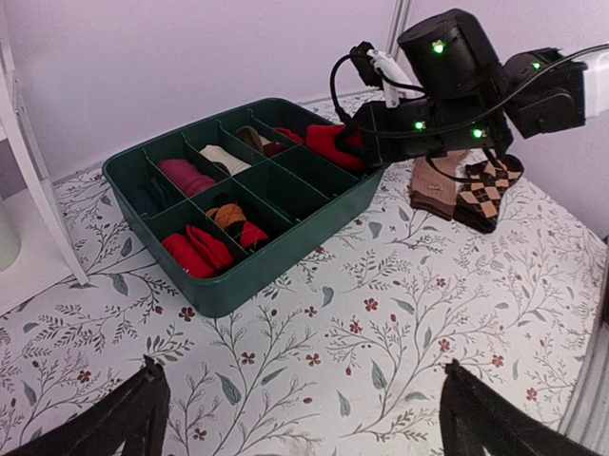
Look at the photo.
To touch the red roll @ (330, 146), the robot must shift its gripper 3.5 cm right, 0.3 cm up and 33.8 cm forward.
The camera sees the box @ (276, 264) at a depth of 32.5 cm.
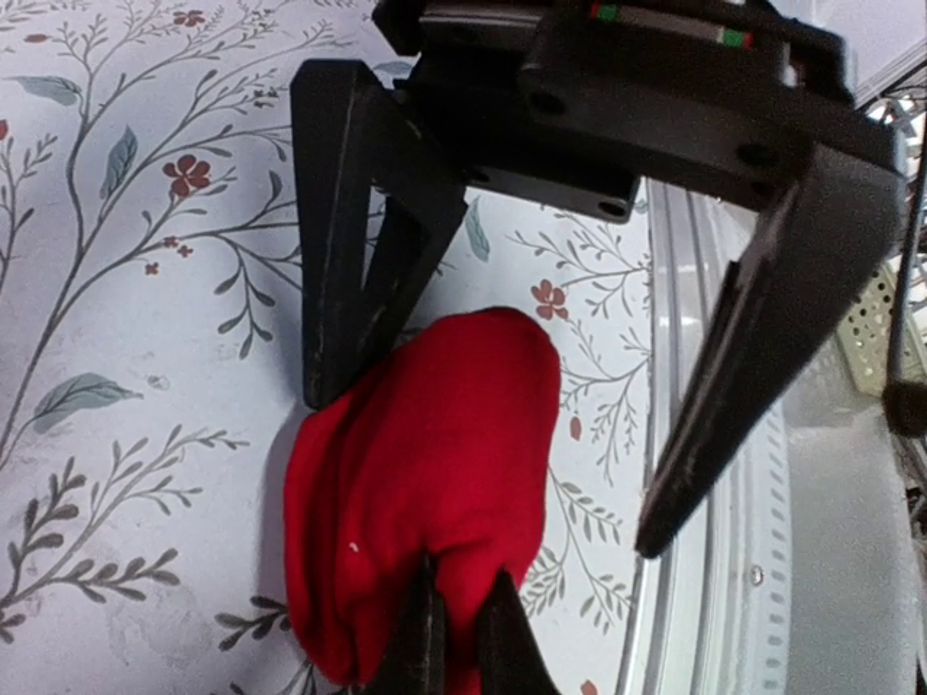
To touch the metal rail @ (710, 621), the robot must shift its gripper 10.0 cm right, 8.2 cm down and 3.2 cm forward.
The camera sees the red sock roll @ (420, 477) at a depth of 8.8 cm.
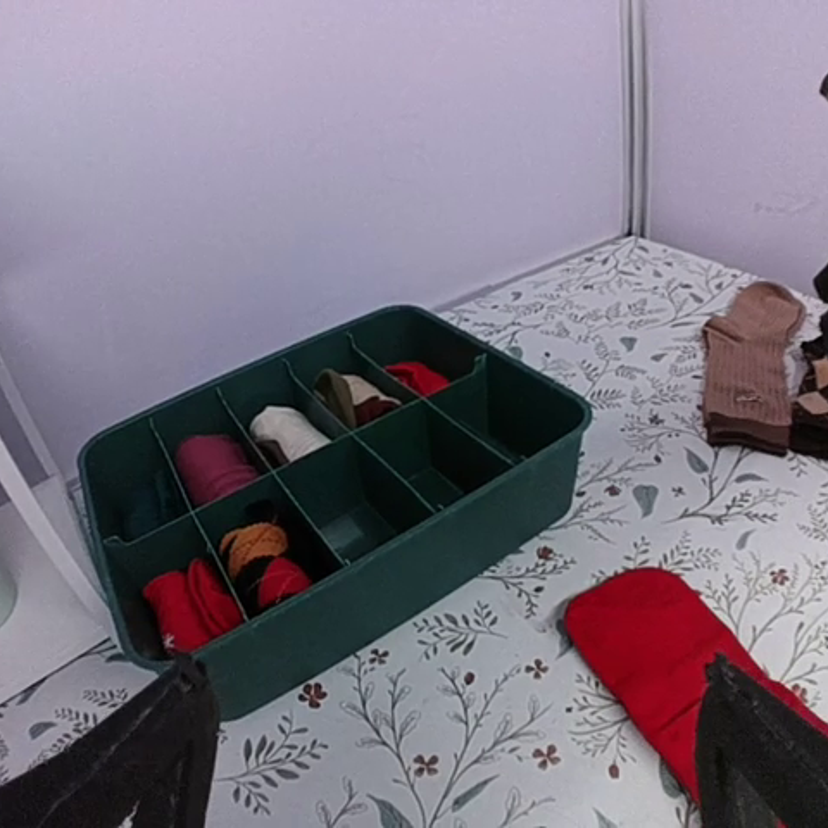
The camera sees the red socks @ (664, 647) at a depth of 29.7 cm.
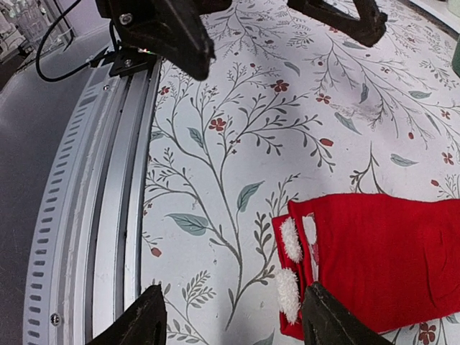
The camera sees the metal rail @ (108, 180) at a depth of 20.4 cm.
